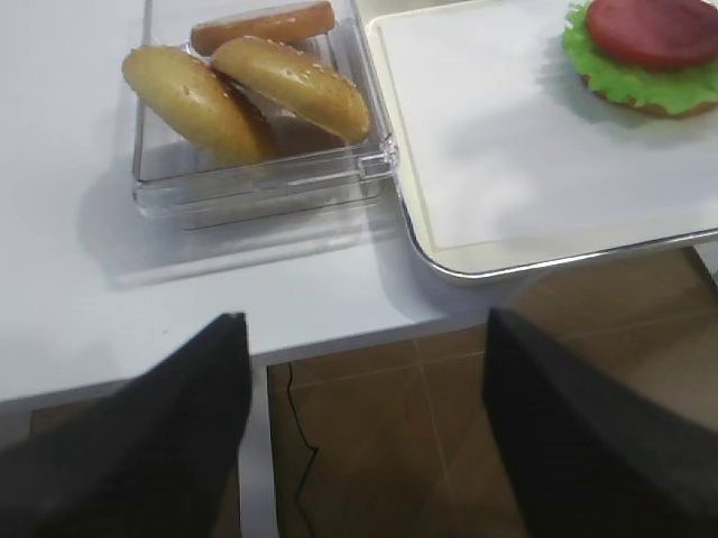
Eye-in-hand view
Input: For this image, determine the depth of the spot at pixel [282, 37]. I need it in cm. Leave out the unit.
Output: 33.7
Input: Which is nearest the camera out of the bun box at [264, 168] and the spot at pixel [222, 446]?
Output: spot at pixel [222, 446]
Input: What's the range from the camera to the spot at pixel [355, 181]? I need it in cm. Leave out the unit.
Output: 29.0
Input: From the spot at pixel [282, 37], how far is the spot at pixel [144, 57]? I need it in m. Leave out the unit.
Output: 0.095
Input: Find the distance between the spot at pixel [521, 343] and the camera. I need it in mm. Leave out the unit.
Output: 99
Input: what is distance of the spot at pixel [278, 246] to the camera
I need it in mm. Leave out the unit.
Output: 313
